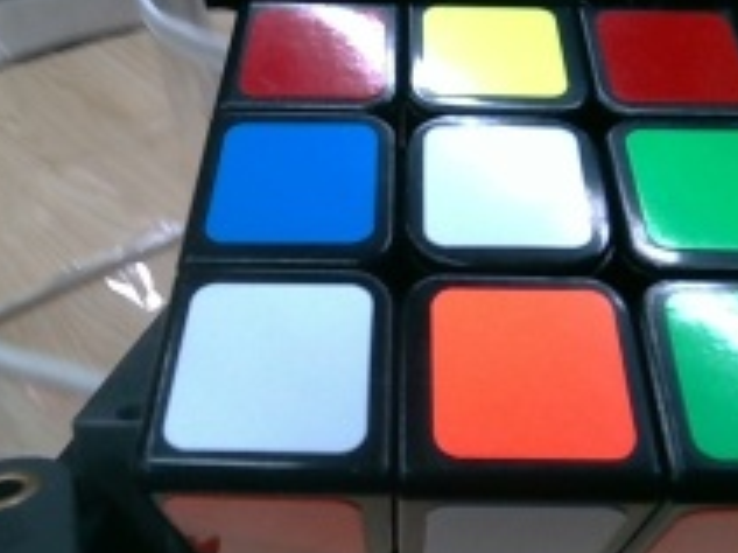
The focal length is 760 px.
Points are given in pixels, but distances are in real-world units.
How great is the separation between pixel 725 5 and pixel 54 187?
207.4 cm

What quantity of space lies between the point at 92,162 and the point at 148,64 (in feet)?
0.513

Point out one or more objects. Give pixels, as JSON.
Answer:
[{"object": "cube", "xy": [508, 292]}]

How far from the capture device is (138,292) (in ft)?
1.447

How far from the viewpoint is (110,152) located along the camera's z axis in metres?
0.549

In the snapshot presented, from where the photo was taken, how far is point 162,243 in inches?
18.57

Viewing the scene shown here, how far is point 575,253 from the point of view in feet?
0.232

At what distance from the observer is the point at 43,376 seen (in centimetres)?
38.7

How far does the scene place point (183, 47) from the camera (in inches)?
9.55

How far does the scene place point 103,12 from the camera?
0.366m

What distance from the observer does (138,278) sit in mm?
449

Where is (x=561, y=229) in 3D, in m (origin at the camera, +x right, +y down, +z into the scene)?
(0.018, -0.005, 0.072)

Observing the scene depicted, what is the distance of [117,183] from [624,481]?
504mm

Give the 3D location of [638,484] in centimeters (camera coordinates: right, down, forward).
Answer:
(2.1, 1.6, 5.9)
